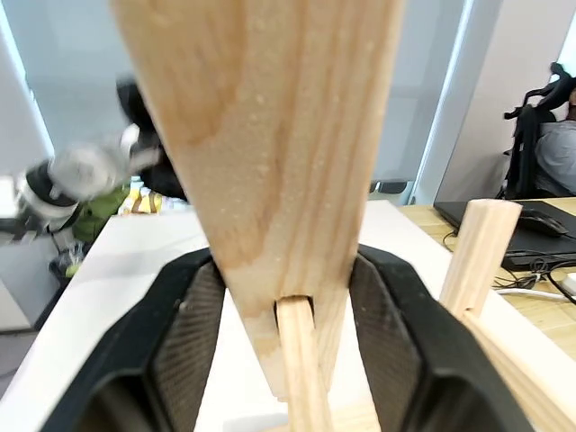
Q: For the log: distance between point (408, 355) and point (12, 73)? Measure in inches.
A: 65.0 in
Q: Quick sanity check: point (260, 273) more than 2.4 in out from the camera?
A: Yes
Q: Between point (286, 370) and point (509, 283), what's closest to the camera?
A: Point (286, 370)
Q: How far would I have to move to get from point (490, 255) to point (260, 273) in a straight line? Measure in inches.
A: 9.1 in
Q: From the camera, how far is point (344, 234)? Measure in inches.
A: 2.9 in
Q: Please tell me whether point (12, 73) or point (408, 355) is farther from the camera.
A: Point (12, 73)
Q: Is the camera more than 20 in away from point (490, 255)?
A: No
